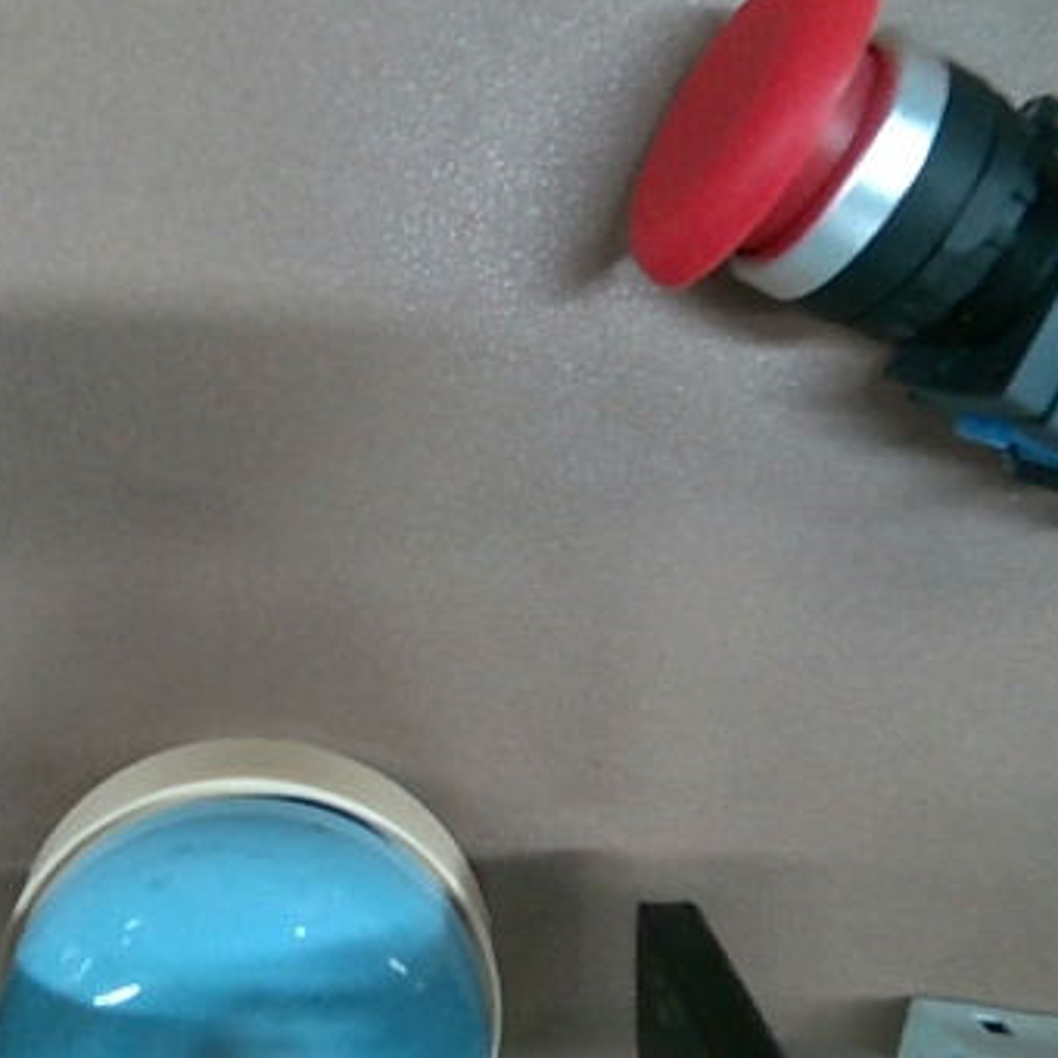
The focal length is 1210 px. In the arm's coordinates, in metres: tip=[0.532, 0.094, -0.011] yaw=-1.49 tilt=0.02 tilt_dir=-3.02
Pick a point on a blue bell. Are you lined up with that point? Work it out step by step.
Blue bell: at (244, 1022)
Going straight down, the gripper lands at: (282, 928)
Offset right in the picture ≈ -0.001 m
Offset up in the picture ≈ 0.010 m, after correcting for the viewing angle (in raw pixels, the point is below the landing spot)
Picture right, in the arm's axes = (cos(yaw), sin(yaw)) = (cos(-1.49), sin(-1.49)) = (0.081, -0.997)
Picture up, in the arm's axes = (-sin(yaw), cos(yaw)) = (0.997, 0.081)
Move = offset right × picture right + offset up × picture up = -0.001 × (0.081, -0.997) + 0.010 × (0.997, 0.081) = (0.010, 0.002) m
New position = tip + move = (0.532, 0.094) + (0.010, 0.002) = (0.542, 0.096) m
Distance to move = √(0.010² + 0.002²) = 0.010 m
Lined up (within 0.02 m)? 0.010 < 0.02, so yes
